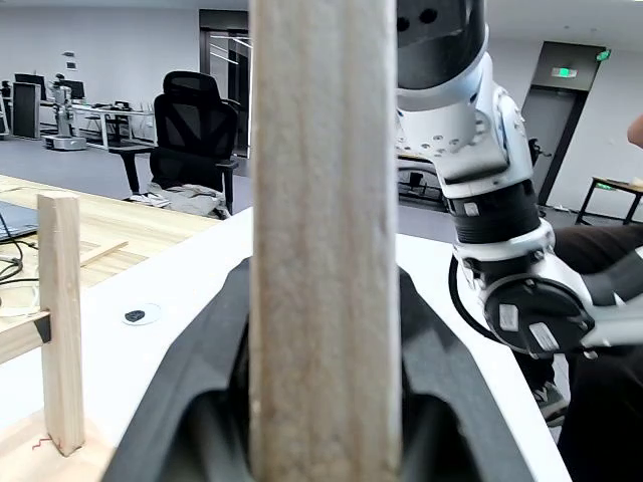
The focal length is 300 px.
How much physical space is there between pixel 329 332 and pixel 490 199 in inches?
9.61

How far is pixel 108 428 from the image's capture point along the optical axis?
30.3cm

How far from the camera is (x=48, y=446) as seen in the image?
10.95 inches

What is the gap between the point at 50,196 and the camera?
21.7 centimetres

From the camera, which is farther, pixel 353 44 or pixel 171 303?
pixel 171 303

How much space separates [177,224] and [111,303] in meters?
0.394

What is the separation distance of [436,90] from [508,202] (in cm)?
12.2

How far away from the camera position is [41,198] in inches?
8.55

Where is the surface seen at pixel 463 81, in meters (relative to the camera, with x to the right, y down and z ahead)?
(0.083, -0.097, 0.177)

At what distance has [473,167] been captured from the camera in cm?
23.7

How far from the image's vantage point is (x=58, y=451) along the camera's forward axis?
10.86 inches

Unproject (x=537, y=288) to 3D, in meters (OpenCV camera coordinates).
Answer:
(0.177, 0.032, 0.249)

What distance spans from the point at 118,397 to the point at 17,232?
23.24 inches

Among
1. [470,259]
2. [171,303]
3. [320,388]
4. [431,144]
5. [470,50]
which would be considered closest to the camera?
[320,388]

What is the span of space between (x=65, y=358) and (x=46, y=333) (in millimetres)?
27

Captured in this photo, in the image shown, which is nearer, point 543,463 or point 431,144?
point 431,144

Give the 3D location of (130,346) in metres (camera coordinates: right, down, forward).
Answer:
(-0.256, 0.132, 0.411)

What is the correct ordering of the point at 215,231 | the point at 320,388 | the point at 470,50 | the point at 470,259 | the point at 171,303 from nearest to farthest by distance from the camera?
the point at 320,388, the point at 470,50, the point at 470,259, the point at 171,303, the point at 215,231

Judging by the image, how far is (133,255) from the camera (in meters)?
0.648

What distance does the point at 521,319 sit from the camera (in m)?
0.260

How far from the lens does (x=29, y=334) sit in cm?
22.9

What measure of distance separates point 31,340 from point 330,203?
0.295 metres

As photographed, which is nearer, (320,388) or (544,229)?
(320,388)
